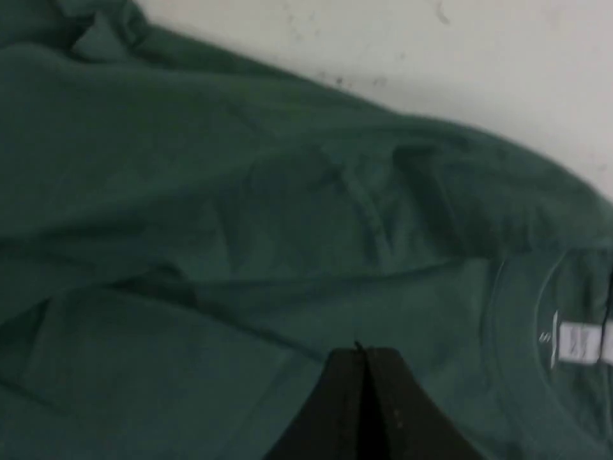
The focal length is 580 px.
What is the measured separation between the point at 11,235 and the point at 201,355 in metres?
0.139

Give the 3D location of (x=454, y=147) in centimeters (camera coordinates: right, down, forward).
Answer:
(7.9, -4.4, 30.4)

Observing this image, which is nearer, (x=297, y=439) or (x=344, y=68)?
(x=297, y=439)

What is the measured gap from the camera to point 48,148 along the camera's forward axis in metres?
0.358

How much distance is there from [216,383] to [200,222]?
94mm

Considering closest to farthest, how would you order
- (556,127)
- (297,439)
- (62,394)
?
(297,439)
(556,127)
(62,394)

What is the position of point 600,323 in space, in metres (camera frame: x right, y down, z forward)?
(0.149, 0.048, 0.286)

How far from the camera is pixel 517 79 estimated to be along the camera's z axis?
0.300m

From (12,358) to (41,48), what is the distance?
188mm

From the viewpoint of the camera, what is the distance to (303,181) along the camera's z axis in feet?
1.061

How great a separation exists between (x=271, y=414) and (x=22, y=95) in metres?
0.240

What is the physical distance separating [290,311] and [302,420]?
24.1 centimetres

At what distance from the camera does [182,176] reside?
0.337 m

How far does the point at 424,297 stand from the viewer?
1.013ft

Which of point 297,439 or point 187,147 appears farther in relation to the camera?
point 187,147

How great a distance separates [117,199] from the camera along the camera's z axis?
347 mm

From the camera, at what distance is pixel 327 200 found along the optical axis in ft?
1.052

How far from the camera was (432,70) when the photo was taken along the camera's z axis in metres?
0.310

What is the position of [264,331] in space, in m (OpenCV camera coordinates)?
(-0.024, 0.058, 0.330)

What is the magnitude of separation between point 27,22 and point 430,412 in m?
0.370

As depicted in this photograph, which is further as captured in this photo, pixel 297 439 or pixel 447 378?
pixel 447 378

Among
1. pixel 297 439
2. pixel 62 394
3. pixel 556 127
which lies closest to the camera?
pixel 297 439

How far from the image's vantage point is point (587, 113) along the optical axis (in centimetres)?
29.1
